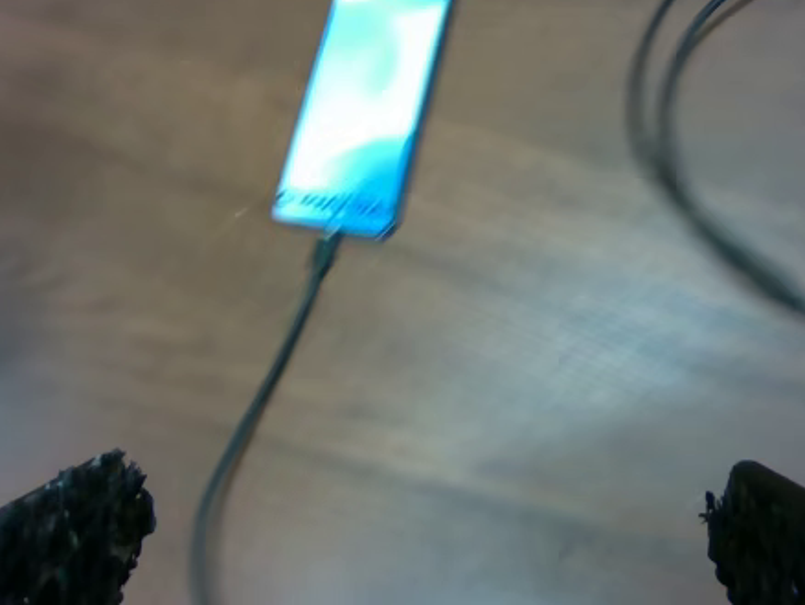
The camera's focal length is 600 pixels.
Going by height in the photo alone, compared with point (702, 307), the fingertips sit lower.
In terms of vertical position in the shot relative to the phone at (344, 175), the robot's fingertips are further down.
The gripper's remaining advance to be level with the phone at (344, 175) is 25.9 cm.
